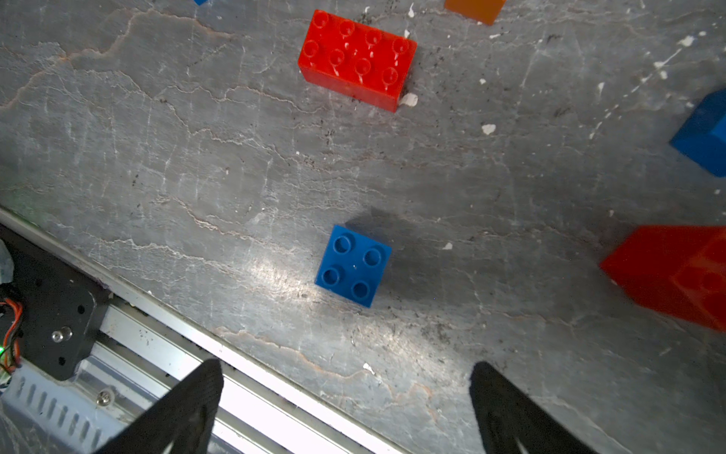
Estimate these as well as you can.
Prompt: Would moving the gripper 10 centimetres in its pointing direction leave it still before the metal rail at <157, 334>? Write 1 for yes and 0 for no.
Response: 0

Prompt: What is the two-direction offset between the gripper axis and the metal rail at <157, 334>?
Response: left: 14.3 centimetres / down: 6.2 centimetres

